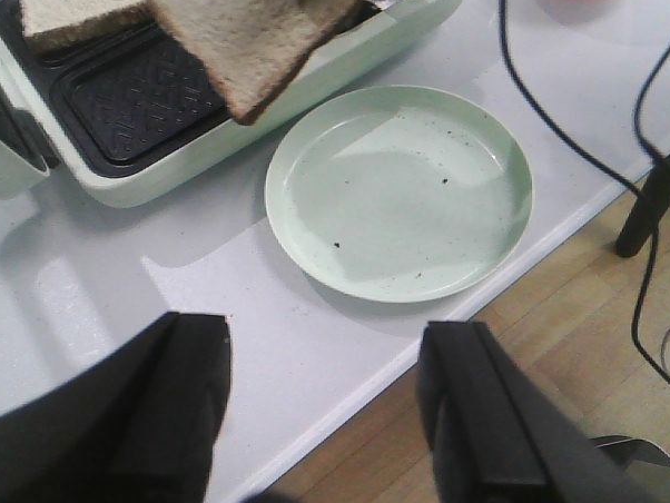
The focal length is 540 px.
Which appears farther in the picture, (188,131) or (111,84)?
(111,84)

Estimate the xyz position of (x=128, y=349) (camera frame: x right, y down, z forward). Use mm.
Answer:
(-35, 17, 94)

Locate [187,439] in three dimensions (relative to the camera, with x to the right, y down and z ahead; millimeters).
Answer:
(-21, 27, 80)

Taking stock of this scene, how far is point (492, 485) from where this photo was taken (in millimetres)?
74

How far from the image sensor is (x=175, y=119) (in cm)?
37.4

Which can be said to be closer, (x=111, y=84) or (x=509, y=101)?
(x=111, y=84)

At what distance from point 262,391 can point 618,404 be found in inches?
37.02

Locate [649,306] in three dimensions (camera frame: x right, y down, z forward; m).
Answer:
(0.643, 0.112, 1.139)

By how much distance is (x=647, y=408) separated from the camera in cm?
104.3

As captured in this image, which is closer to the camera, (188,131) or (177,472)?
(177,472)

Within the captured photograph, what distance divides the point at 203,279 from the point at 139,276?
0.04 m

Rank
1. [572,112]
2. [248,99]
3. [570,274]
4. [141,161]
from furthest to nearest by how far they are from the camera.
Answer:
[570,274] > [572,112] > [141,161] > [248,99]

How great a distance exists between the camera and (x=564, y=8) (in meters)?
0.48

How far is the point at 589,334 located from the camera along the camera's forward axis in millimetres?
1120

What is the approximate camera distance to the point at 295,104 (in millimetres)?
394

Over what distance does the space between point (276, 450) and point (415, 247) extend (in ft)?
0.51

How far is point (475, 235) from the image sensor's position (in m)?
0.37

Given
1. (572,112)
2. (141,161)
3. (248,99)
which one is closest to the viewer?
(248,99)

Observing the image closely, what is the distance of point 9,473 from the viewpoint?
0.06 metres

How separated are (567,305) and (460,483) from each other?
116.6 cm

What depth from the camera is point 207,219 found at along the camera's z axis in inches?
15.65

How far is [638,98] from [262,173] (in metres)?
0.30
